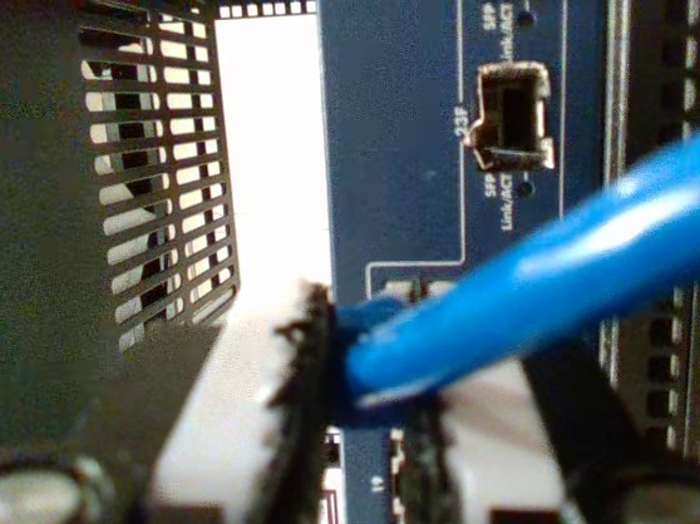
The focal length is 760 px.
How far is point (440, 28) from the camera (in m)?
0.115
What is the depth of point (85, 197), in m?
0.335
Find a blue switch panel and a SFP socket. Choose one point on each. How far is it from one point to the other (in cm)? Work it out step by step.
Blue switch panel: pixel (393, 164), depth ≈ 12.1 cm
SFP socket: pixel (512, 119), depth ≈ 11.7 cm
Gap across the image ≈ 1.9 cm
Depth gap = 12.1 - 11.7 = 0.4 cm
Distance = sqrt(gap across the image^2 + depth gap^2) = sqrt(1.9^2 + 0.4^2) = 1.9 cm
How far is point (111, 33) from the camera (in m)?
0.365
